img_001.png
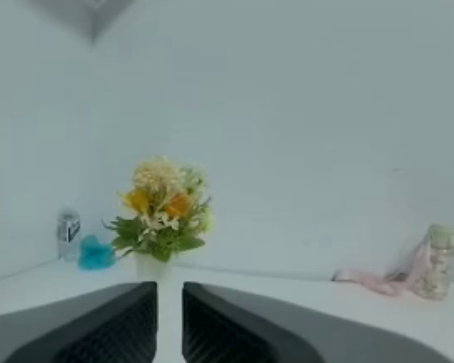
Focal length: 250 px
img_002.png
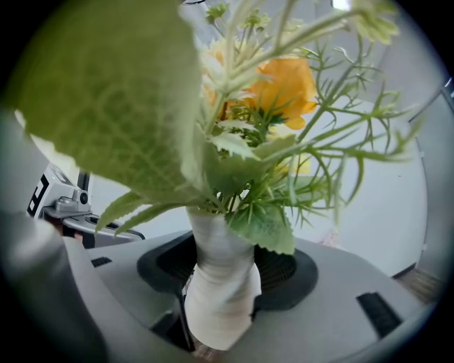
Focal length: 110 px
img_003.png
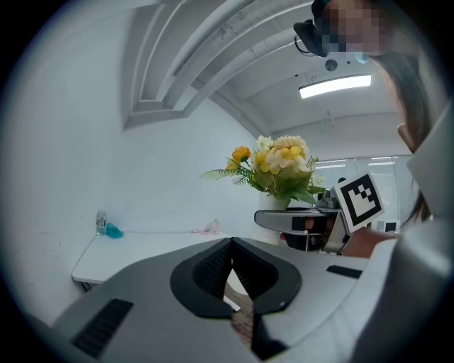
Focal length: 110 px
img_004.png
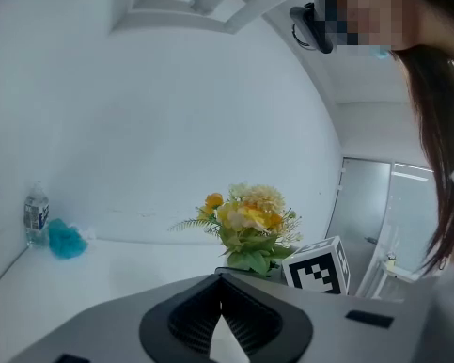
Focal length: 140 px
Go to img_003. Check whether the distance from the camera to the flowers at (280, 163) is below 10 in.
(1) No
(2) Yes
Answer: (2)
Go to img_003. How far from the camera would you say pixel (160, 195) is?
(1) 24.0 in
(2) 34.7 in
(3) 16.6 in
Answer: (2)
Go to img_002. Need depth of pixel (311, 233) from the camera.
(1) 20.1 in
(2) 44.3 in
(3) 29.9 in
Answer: (3)
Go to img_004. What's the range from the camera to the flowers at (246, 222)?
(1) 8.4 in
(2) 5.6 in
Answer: (1)
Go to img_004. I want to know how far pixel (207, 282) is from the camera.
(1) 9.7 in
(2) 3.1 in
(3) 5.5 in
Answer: (2)
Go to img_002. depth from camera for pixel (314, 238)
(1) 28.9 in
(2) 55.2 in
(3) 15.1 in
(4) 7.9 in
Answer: (1)
